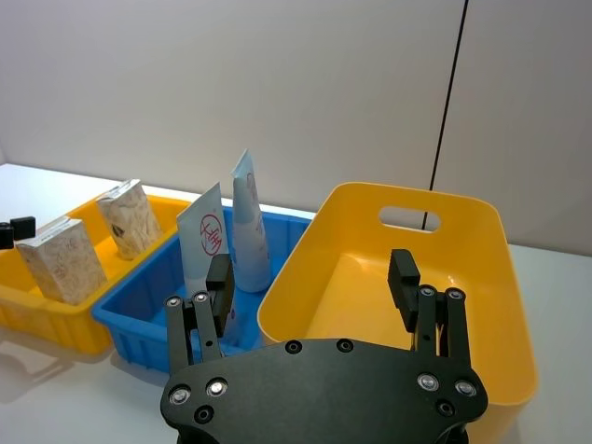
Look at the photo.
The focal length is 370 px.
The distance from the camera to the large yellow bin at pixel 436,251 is 483 millimeters.
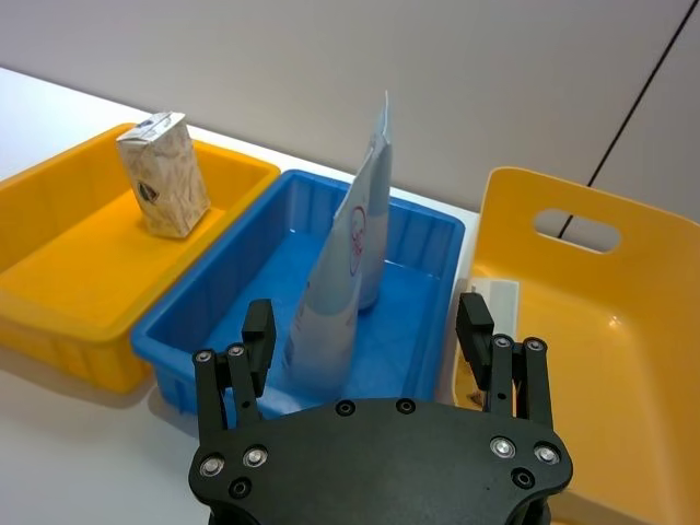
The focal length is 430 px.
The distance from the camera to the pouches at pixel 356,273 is 228 millimeters.
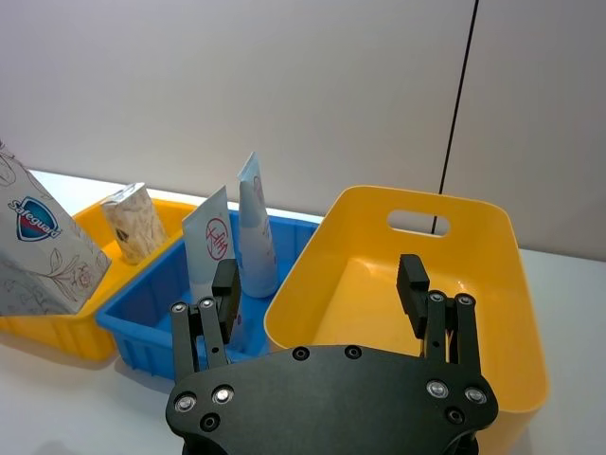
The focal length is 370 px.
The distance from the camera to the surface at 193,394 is 109 millimeters.
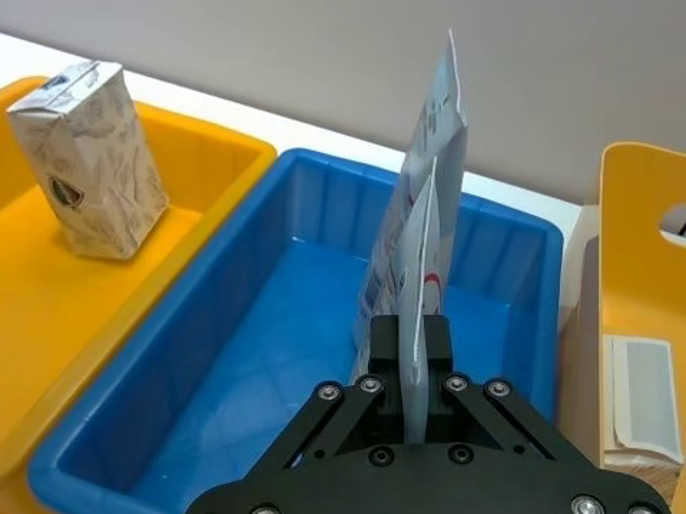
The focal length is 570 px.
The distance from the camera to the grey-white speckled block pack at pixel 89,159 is 305 millimeters.
